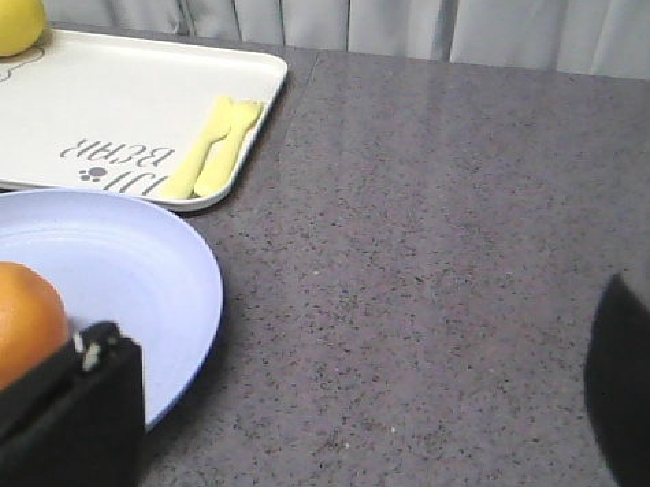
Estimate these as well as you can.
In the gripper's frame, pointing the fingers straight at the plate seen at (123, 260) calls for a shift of 15 centimetres left and 13 centimetres down.
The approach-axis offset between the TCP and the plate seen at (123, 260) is 29 centimetres.
